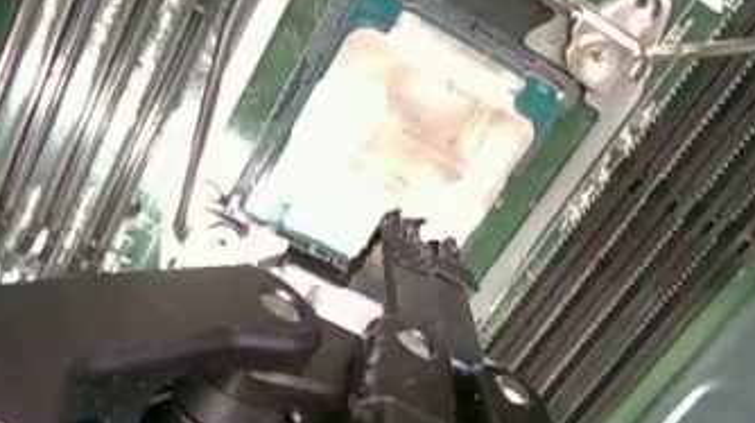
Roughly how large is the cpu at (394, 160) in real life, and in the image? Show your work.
True size ≈ 4.8 cm
Edges: (340, 252), (462, 48)
Size in pixels = sqrt((462 - 340)^2 + (252 - 48)^2) = 238 px
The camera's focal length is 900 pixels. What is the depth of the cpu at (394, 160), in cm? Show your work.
Distance = focal length * true size / size in pixels = 900 * 4.8 / 238 = 18.2 cm
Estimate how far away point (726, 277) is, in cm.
20.2
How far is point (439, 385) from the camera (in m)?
0.12
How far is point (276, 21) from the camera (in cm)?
17.0
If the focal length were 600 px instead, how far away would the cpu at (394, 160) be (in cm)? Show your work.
Distance = focal length * true size / size in pixels = 600 * 4.8 / 238 = 12.1 cm
